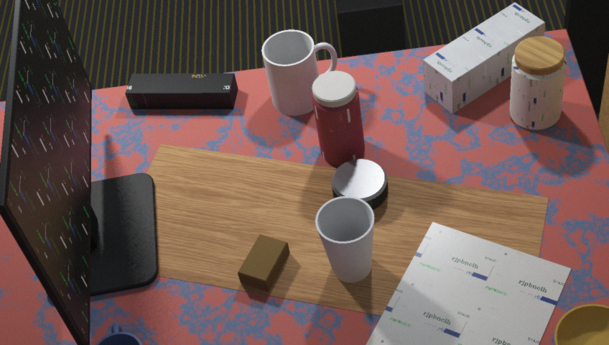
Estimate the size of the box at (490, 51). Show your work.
Real span ≈ 22.0 cm
Opposite edges: (427, 93), (541, 19)
Apparent span = sqrt((541 - 427)^2 + (93 - 19)^2) = 136 px
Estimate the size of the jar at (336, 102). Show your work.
Real span ≈ 15.0 cm
Opposite edges: (331, 71), (346, 162)
Apparent span = sqrt((346 - 331)^2 + (162 - 71)^2) = 92 px
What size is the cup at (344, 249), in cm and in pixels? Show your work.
Real span ≈ 12.5 cm
Opposite edges: (344, 196), (344, 281)
Apparent span = 281 - 196 = 85 px
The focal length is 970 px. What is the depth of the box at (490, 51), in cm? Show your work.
Depth = focal length * real span / apparent span = 970 * 22.0 / 136 = 156.9 cm
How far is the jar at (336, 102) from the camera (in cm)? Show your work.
Depth = focal length * real span / apparent span = 970 * 15.0 / 92 = 158.2 cm
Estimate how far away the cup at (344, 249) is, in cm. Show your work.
Depth = focal length * real span / apparent span = 970 * 12.5 / 85 = 142.6 cm
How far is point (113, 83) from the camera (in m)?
3.079
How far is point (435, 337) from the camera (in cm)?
131.8
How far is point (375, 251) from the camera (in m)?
1.422
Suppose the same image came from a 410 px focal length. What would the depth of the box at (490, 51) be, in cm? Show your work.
Depth = focal length * real span / apparent span = 410 * 22.0 / 136 = 66.3 cm
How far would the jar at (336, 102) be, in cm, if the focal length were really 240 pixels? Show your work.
Depth = focal length * real span / apparent span = 240 * 15.0 / 92 = 39.1 cm
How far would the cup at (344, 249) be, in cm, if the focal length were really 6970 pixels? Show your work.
Depth = focal length * real span / apparent span = 6970 * 12.5 / 85 = 1025.0 cm
